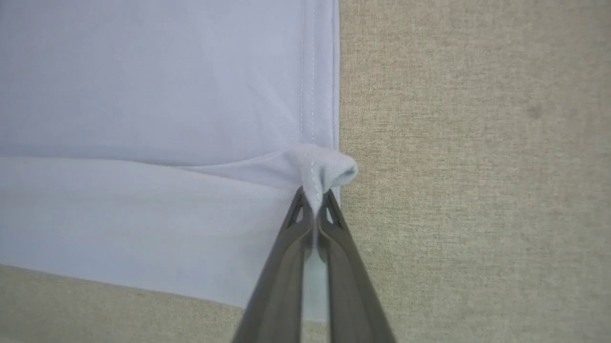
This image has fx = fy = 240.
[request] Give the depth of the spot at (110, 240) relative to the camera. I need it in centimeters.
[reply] 14.5
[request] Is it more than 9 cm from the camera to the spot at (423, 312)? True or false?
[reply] True.
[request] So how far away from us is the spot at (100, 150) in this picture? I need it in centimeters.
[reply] 15.0
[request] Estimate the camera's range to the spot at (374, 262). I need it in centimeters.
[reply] 12.9
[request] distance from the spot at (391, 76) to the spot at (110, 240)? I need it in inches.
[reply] 7.8
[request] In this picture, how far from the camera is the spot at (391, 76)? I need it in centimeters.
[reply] 12.9
